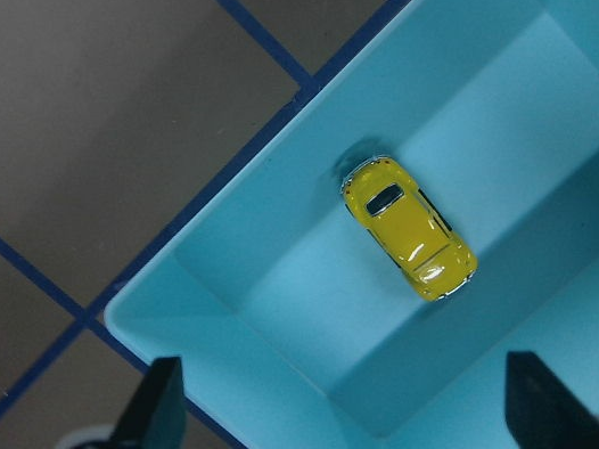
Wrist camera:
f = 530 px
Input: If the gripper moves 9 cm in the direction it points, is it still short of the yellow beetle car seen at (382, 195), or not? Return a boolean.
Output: true
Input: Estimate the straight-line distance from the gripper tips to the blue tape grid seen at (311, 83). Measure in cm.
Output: about 22.8 cm
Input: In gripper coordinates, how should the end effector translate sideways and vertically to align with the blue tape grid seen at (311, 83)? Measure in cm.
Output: left 0.6 cm; up 9.7 cm
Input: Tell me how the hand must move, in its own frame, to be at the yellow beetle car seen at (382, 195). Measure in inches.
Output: right 1.5 in; up 1.0 in; forward 6.8 in
